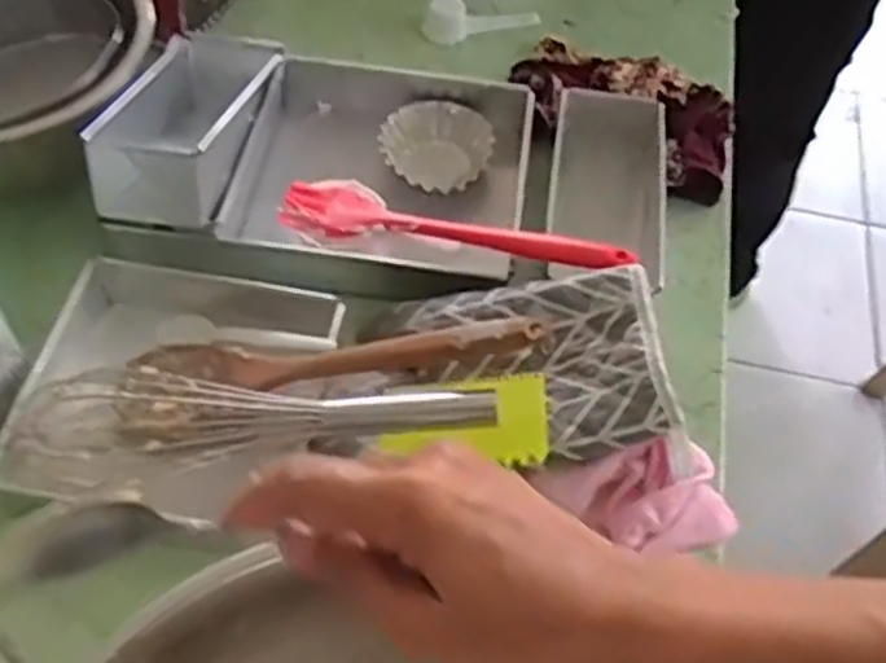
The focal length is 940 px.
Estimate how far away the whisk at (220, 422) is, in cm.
59.1
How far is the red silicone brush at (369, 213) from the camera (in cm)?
69.8
